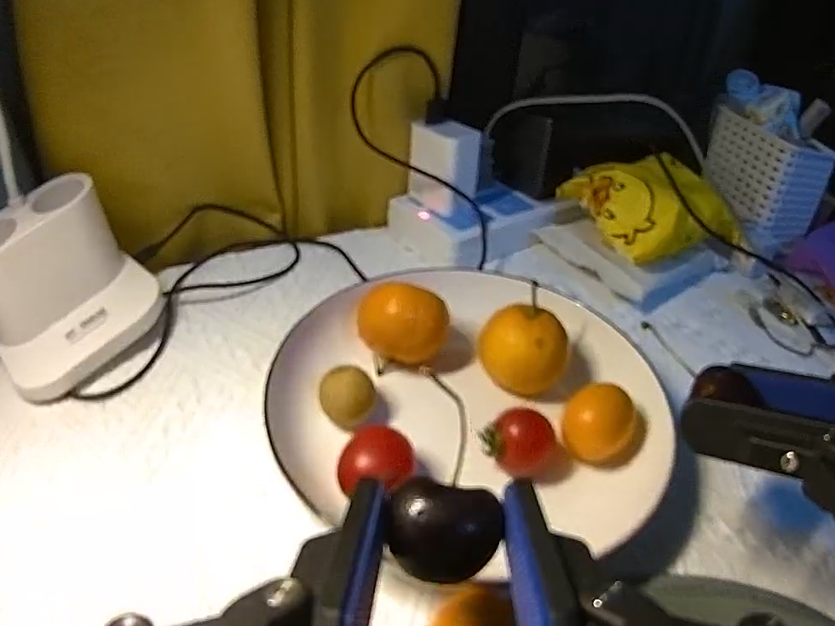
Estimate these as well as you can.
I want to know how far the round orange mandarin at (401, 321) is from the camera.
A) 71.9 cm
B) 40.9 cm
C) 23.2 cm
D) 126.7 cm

C

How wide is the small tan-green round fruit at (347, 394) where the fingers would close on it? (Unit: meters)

0.025 m.

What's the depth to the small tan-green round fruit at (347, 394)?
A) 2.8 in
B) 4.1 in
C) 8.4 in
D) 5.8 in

C

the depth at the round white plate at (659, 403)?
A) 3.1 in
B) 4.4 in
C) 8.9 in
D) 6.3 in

C

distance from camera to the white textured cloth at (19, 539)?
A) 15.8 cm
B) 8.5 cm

A

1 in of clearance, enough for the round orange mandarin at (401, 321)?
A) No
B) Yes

A

